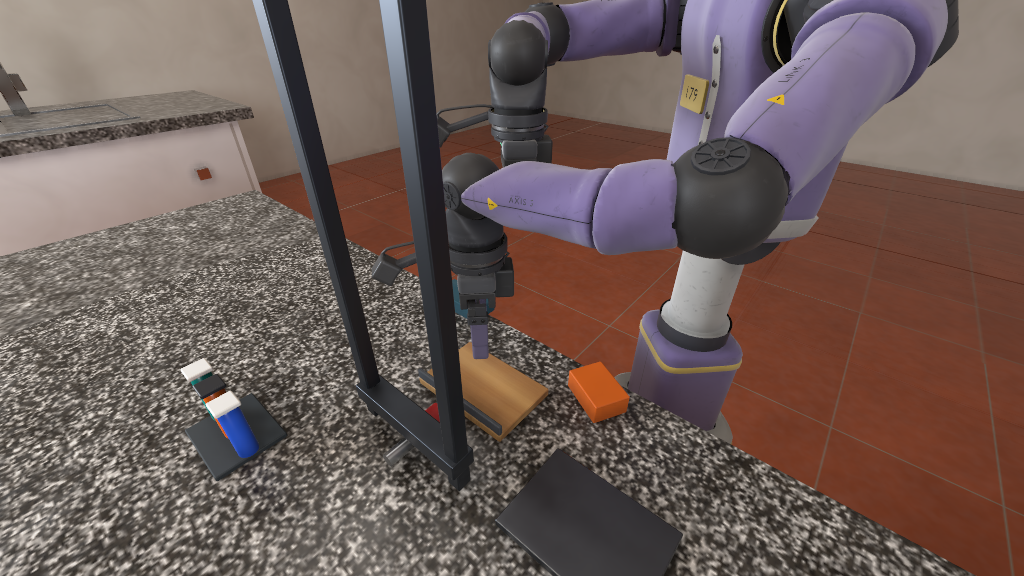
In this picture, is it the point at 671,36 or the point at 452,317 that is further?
the point at 671,36

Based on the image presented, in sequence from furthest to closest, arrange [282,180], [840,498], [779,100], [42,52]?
[282,180] → [42,52] → [840,498] → [779,100]

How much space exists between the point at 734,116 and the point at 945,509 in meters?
1.909

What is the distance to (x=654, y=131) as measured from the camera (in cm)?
580.4

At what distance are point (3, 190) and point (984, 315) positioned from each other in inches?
192.54

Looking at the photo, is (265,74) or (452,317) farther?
(265,74)

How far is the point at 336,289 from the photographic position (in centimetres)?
42.3

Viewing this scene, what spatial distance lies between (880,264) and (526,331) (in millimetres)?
2457

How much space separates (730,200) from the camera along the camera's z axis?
0.854ft

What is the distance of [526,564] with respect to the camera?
0.394 metres

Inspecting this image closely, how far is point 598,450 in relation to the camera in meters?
0.496

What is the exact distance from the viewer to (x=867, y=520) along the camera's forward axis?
0.428m

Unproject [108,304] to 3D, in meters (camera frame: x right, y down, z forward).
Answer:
(-0.716, 0.029, 0.742)

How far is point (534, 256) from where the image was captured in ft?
9.345

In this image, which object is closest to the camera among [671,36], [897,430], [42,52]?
[671,36]

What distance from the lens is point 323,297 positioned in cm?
76.0

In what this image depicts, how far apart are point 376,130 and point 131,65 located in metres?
2.128

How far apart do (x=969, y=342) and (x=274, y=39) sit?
310.4 cm

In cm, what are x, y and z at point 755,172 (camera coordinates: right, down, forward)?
(15.1, -7.2, 25.9)

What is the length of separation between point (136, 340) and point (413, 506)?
0.557 m

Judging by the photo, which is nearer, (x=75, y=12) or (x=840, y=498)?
(x=840, y=498)

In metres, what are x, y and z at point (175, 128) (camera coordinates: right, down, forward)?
(-1.736, -0.823, 2.157)

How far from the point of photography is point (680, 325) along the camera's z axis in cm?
71.3
